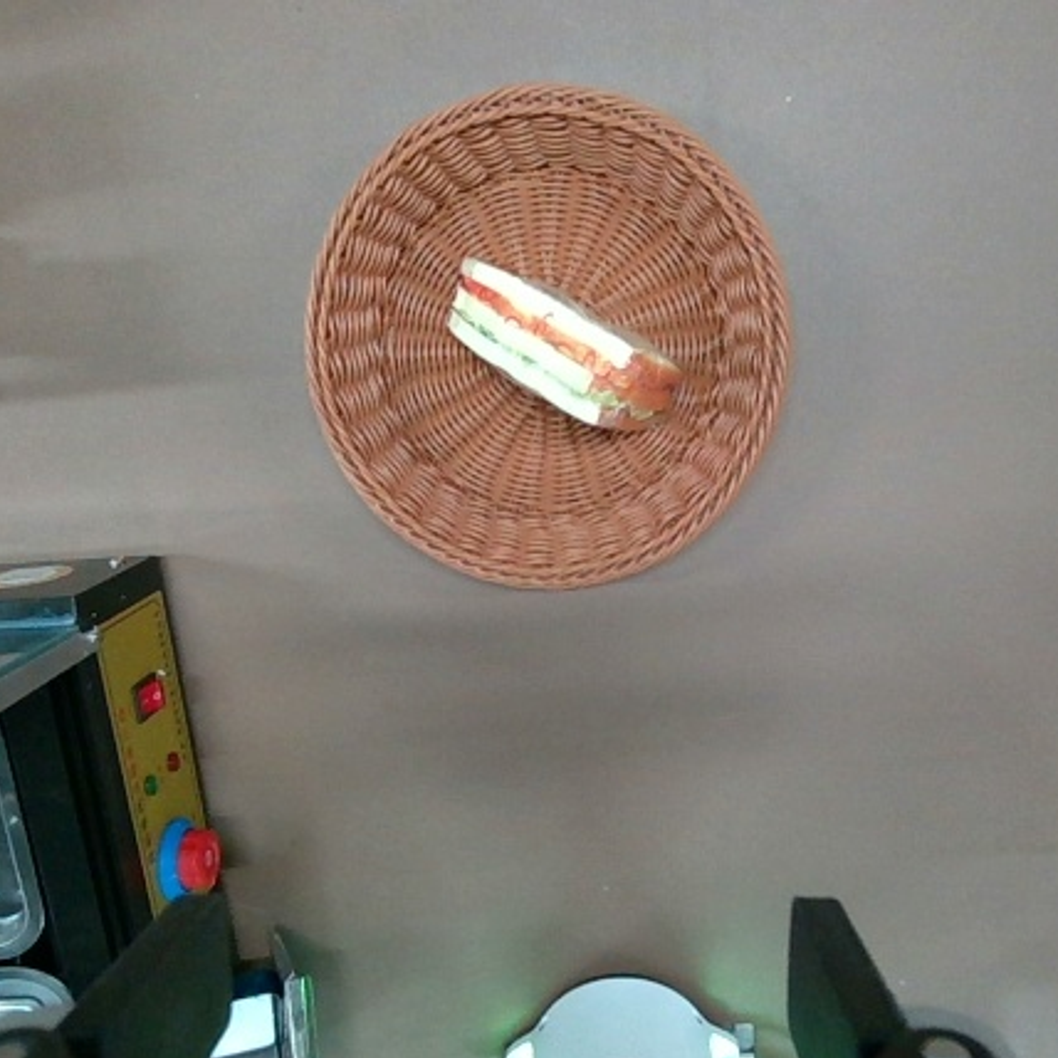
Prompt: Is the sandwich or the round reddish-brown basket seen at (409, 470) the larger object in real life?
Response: the round reddish-brown basket

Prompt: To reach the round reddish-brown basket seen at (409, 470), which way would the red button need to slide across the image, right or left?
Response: right

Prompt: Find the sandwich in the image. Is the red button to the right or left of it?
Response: left

